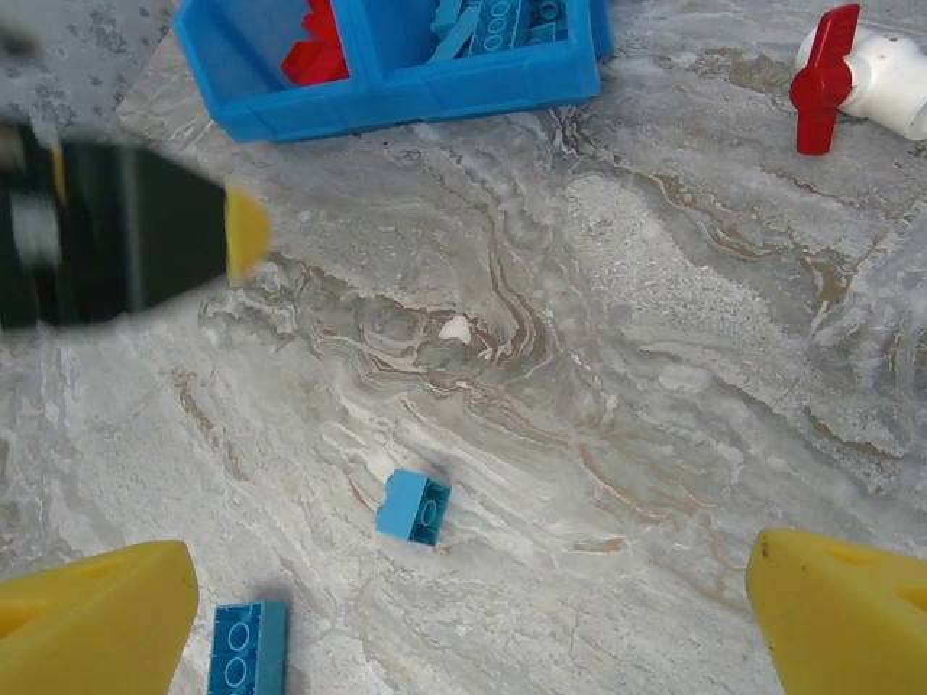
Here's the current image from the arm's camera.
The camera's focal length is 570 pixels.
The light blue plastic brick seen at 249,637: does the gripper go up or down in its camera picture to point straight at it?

down

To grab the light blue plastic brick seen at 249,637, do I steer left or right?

left

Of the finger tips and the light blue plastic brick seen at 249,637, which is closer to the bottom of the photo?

the light blue plastic brick seen at 249,637

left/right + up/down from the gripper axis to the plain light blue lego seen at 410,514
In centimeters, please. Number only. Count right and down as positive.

[-2.7, 11.8]

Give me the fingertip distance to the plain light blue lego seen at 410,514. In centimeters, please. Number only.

18.8

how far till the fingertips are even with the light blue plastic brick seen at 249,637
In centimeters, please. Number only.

12.8

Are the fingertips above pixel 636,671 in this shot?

yes

